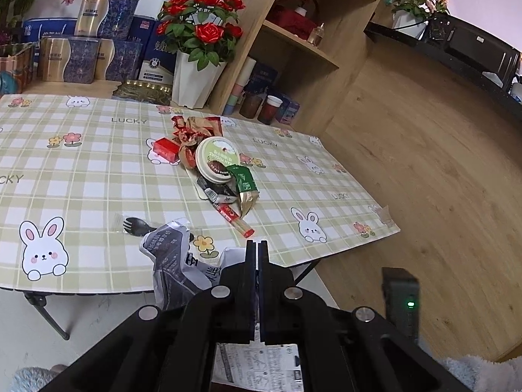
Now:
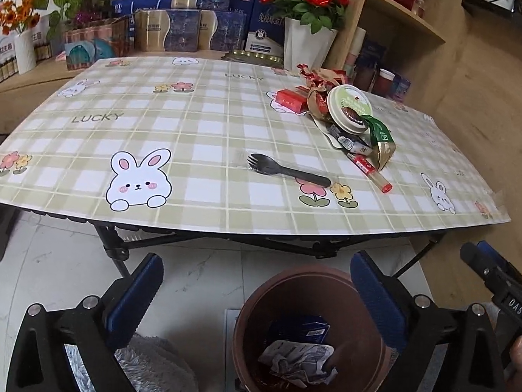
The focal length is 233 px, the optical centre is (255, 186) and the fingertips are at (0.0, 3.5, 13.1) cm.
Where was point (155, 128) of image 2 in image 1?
[49, 193]
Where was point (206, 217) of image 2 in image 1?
[96, 281]
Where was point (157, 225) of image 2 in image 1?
[63, 291]
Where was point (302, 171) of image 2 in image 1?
[168, 230]
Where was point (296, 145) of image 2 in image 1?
[166, 201]
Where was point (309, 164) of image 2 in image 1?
[176, 220]
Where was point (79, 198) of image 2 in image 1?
[3, 270]
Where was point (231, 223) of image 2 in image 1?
[115, 284]
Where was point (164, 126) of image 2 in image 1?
[56, 191]
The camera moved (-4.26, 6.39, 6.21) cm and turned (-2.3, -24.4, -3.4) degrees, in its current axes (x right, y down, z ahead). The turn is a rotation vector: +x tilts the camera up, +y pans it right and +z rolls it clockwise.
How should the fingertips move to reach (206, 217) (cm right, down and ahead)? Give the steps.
Same point in image 1: (96, 281)
Lens distortion: too large to triangulate
Depth by eye ≈ 21.0 cm
Right of the camera = (x − centre x) × depth ÷ focal length = (206 − 255) × 21.0 ÷ 233 = -4.4 cm
Down from the camera = (y − centre y) × depth ÷ focal length = (217 − 186) × 21.0 ÷ 233 = 2.8 cm
Offset = (right, down, depth) − fingertips = (-4.4, 2.8, 21.0) − (0.0, 3.5, 13.1) = (-4.4, -0.7, 7.9) cm
Between the fingers? no
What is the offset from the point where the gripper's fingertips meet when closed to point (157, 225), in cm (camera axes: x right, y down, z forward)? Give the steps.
Same point in image 1: (63, 291)
Lens distortion: too large to triangulate
Depth by eye ≈ 19.2 cm
Right of the camera ≈ -8.7 cm
Down from the camera ≈ 3.5 cm
Offset = (right, down, depth) − fingertips = (-8.7, 3.5, 19.2) − (0.0, 3.5, 13.1) = (-8.7, 0.0, 6.1) cm
Between the fingers? no
